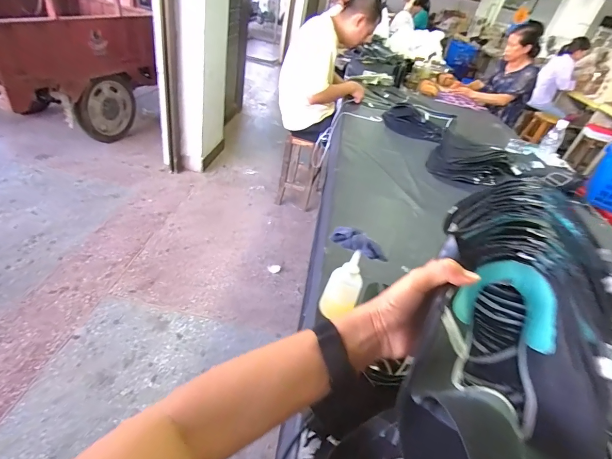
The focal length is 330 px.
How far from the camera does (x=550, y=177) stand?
1313mm

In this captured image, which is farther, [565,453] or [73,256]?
[73,256]

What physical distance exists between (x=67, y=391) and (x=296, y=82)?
5.169ft

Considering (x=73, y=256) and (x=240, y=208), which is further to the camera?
(x=240, y=208)

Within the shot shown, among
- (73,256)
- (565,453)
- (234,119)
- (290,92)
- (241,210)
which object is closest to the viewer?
(565,453)

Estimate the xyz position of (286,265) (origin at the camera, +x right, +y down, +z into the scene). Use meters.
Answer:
(-0.098, 0.185, 1.690)

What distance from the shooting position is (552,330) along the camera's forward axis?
308mm

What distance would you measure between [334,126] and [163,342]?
4.043 ft

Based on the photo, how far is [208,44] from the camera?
1882 millimetres

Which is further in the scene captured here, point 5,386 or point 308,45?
point 308,45

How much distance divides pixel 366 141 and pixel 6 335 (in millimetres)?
1525

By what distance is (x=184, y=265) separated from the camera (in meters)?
1.553

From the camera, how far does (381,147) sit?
1396mm

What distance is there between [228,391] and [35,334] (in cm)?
130.7

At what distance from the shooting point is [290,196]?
2.094 meters

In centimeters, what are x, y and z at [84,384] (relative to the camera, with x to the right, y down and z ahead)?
(-73.5, 51.5, 110.4)

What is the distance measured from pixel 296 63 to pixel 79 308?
1.444 meters

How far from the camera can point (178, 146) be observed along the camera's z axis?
2.142 m

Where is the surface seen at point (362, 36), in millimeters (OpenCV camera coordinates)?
(276, -945, 1625)

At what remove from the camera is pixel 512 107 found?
228.6cm

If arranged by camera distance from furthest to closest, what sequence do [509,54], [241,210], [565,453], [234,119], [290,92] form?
[234,119] → [509,54] → [241,210] → [290,92] → [565,453]

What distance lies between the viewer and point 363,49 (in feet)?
7.455

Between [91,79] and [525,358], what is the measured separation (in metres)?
2.521
